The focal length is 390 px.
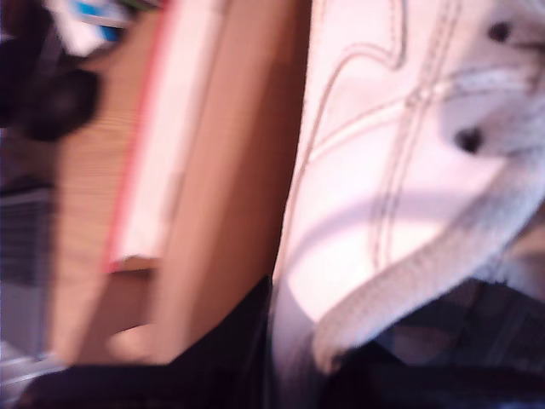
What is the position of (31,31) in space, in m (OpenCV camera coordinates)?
(-0.350, -0.247, 0.552)

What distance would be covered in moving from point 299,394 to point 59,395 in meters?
0.050

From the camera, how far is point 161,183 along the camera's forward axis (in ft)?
1.038

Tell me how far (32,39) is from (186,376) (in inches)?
25.77

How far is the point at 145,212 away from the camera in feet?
1.048

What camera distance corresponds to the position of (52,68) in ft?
1.782

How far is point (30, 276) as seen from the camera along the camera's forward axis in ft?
1.804

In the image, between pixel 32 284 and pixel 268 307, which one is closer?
pixel 268 307

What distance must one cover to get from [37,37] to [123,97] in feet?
0.682

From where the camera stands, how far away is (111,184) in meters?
0.469

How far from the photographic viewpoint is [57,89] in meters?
0.496

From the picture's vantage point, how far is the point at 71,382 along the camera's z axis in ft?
0.180

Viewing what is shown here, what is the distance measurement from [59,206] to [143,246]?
0.982 ft

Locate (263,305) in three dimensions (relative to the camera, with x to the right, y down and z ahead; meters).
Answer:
(-0.004, 0.028, 0.106)

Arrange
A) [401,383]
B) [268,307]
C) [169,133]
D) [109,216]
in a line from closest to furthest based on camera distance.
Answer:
[401,383] → [268,307] → [169,133] → [109,216]

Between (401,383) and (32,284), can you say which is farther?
(32,284)

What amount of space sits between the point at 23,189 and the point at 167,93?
1.380ft

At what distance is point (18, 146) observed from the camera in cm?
60.4

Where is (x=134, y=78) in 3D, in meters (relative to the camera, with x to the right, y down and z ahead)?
(-0.167, -0.147, 0.456)

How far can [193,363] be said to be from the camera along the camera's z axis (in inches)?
3.07

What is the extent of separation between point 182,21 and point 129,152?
19.5 cm

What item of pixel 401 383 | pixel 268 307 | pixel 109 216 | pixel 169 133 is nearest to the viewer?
pixel 401 383

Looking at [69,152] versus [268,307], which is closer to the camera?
[268,307]
